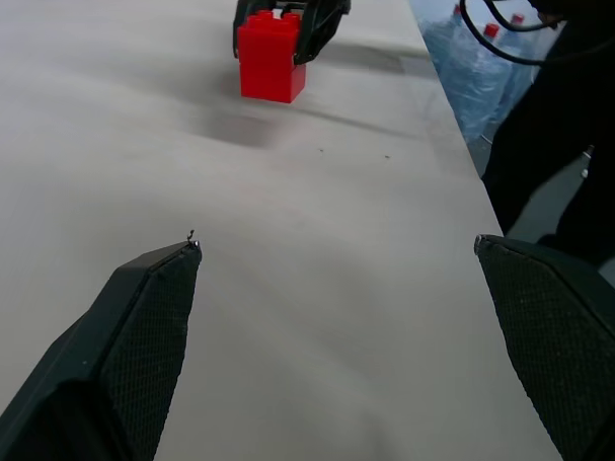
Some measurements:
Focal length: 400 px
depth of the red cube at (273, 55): 0.221 m
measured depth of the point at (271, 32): 0.216 m
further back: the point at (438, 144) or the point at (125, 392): the point at (438, 144)
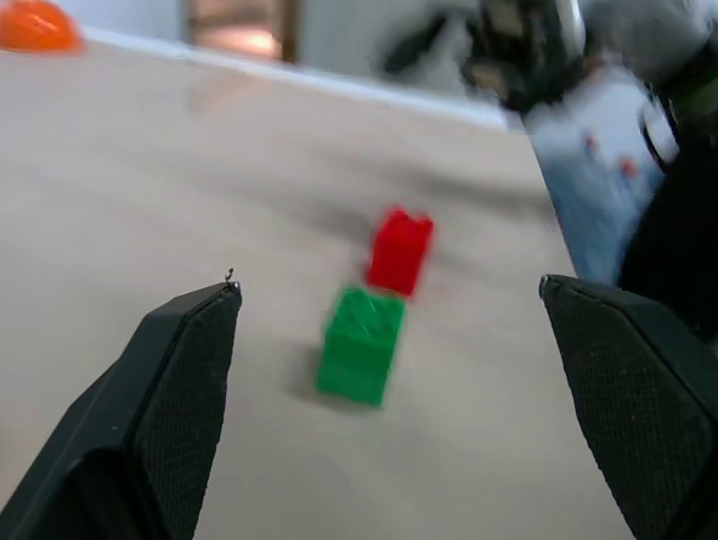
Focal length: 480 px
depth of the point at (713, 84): 0.355 m
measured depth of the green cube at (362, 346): 0.199 m
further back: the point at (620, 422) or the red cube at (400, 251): the red cube at (400, 251)
